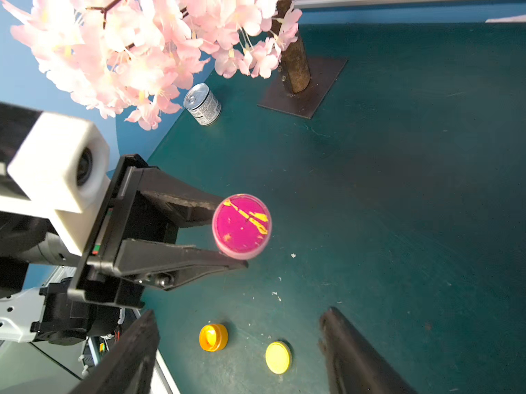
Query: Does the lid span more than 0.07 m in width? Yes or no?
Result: No.
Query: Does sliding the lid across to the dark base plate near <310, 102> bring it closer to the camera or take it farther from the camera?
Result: Farther.
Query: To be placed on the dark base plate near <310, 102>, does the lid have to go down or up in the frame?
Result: Up.
